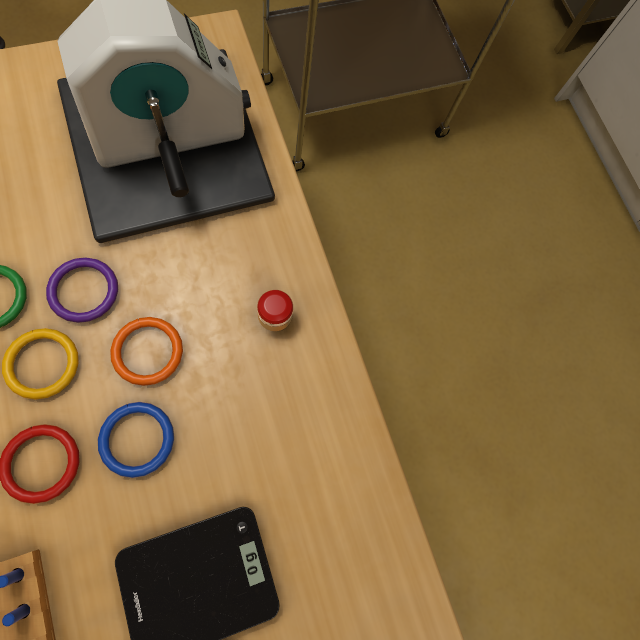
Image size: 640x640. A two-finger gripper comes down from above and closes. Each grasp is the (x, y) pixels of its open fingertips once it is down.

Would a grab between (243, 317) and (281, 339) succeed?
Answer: No

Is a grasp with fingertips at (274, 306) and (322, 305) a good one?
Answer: No

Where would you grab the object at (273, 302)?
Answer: [[251, 309], [298, 312]]

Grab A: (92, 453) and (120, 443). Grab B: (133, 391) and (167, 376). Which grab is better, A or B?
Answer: A

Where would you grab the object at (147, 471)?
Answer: [[142, 421], [150, 396]]

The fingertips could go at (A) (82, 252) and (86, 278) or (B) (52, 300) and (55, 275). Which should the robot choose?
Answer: A

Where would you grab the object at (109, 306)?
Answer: [[50, 319], [70, 302]]

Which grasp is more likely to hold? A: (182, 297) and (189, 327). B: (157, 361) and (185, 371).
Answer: B

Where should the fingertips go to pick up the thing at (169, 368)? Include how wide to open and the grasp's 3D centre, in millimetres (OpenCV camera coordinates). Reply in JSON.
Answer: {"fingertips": [[115, 381], [134, 363]], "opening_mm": 43, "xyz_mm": [-332, 89, 858]}

